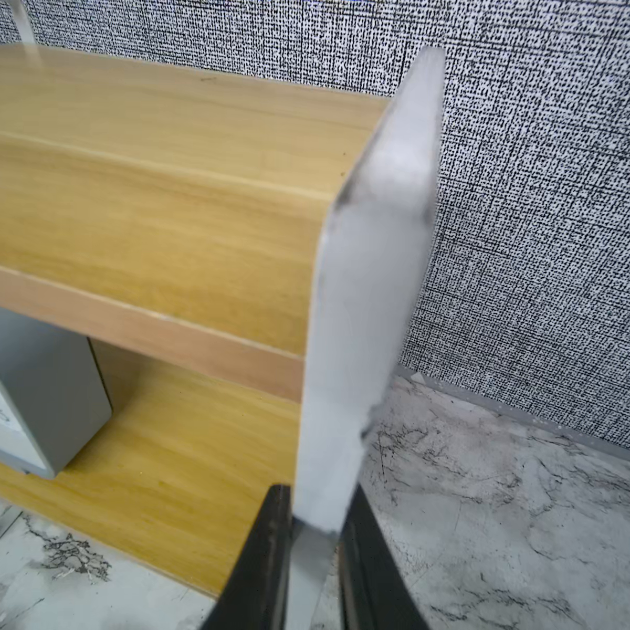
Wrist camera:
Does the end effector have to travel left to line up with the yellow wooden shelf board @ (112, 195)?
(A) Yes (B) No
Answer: (A) Yes
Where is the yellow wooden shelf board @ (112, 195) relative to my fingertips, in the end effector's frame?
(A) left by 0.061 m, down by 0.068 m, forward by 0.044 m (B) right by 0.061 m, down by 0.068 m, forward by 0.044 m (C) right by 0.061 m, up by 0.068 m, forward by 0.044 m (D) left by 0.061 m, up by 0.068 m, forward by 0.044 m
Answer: (D) left by 0.061 m, up by 0.068 m, forward by 0.044 m
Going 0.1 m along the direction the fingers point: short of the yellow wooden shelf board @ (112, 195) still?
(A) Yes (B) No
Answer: (B) No
